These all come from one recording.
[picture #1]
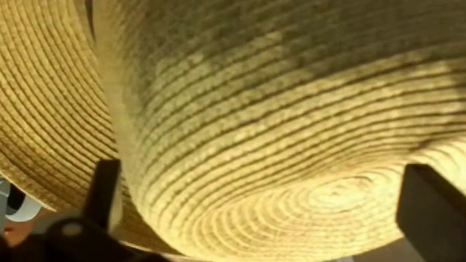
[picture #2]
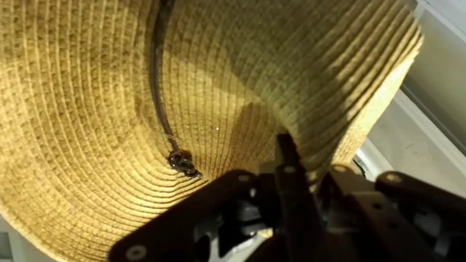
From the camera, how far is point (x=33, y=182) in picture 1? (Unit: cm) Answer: Close to 25.2 centimetres.
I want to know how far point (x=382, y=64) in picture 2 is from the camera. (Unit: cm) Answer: It's 13.2 centimetres away.
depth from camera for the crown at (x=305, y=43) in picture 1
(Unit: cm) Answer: The crown at (x=305, y=43) in picture 1 sits about 14.3 centimetres away.
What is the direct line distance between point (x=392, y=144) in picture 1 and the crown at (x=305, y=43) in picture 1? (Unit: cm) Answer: approx 3.9 centimetres
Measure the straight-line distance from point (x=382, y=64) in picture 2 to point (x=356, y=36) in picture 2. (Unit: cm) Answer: Roughly 1.6 centimetres in a straight line.
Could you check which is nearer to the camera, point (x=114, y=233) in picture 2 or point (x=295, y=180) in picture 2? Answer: Should be point (x=295, y=180) in picture 2.
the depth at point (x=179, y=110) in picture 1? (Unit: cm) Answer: 15.5 centimetres or so.
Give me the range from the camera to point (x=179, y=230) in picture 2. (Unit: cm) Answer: Maybe 9.4 centimetres.
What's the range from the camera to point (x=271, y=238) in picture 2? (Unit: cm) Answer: About 9.5 centimetres from the camera.
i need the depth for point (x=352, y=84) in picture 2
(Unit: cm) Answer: That's 13.1 centimetres.
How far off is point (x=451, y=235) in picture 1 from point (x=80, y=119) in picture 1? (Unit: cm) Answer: They're about 17.6 centimetres apart.
